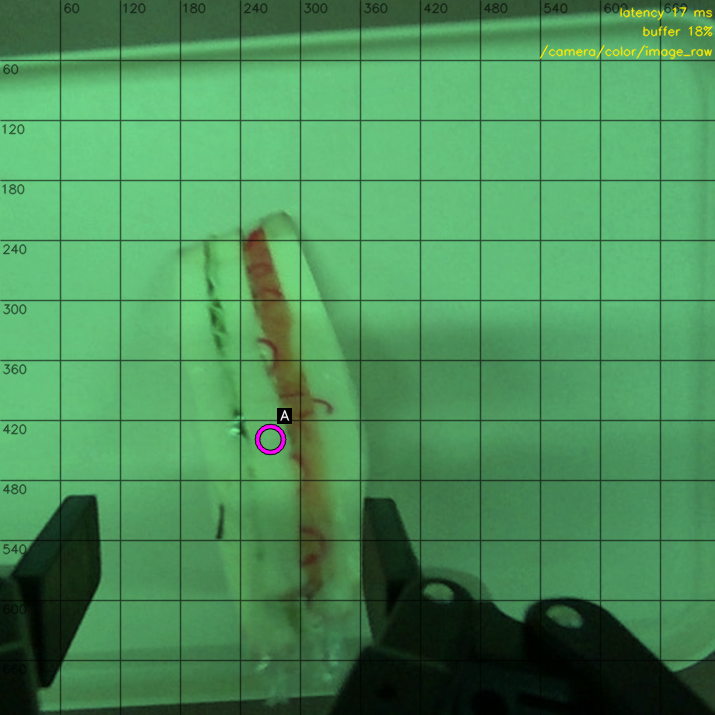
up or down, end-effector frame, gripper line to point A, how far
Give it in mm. Go 6 millimetres up.
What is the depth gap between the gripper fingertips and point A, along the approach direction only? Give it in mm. Roughly 43 millimetres.
